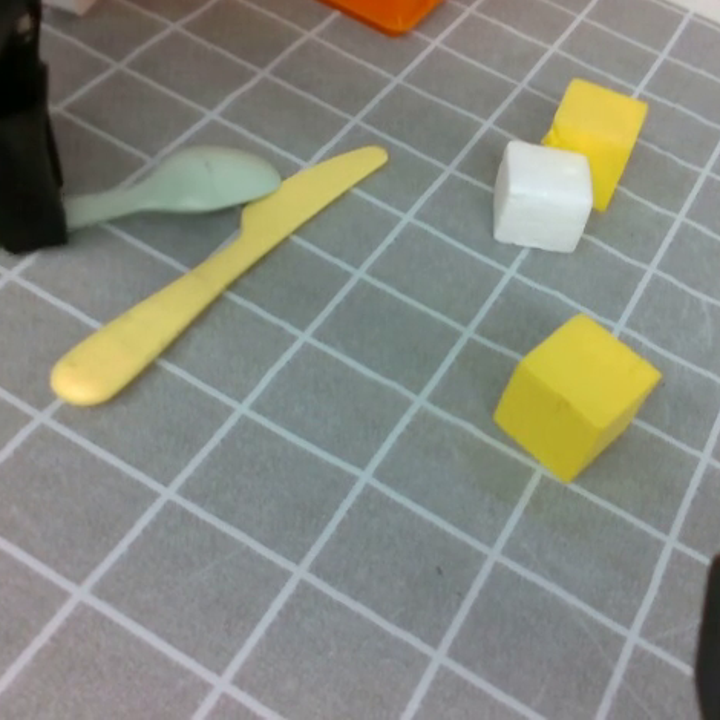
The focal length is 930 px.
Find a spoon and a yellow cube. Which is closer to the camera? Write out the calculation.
Spoon: pixel (207, 176), depth ≈ 37.3 cm
Yellow cube: pixel (578, 389), depth ≈ 30.0 cm
Compare the depths: 30.0 < 37.3
Closer: yellow cube
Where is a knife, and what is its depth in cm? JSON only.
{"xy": [104, 363], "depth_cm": 30.5}
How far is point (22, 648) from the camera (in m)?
0.256
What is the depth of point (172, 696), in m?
0.256
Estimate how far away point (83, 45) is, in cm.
41.2
